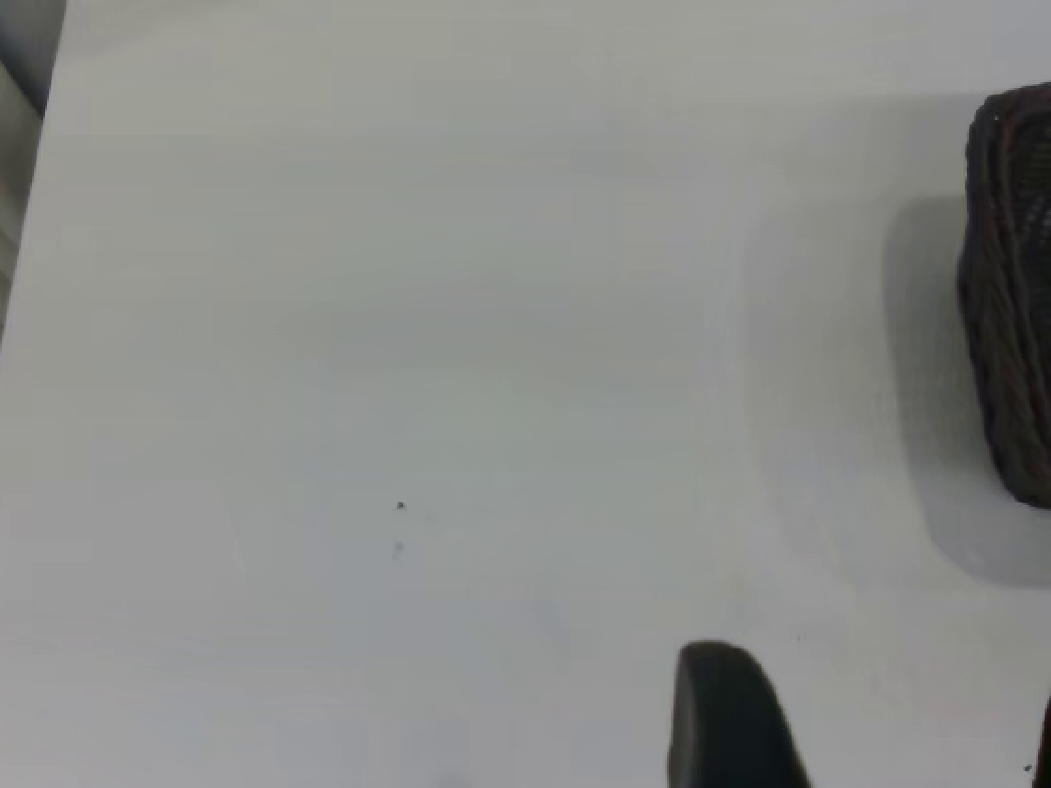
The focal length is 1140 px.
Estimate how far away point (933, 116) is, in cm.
60.4
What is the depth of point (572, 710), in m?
0.51
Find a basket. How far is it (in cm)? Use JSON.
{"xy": [1014, 300], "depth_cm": 47.1}
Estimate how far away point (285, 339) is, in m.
0.59
